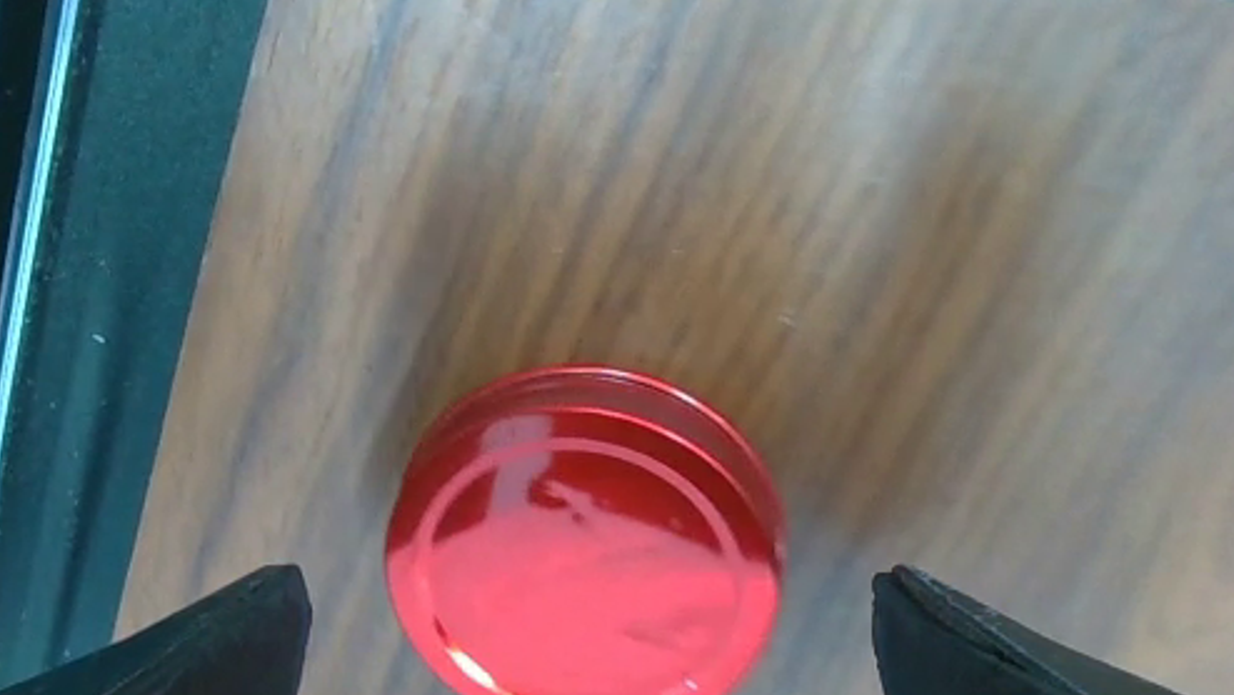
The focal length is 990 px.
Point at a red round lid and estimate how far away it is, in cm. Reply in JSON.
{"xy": [585, 528], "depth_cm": 14.2}
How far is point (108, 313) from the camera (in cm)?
15.8
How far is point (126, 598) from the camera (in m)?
0.182
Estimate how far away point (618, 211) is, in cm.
14.0
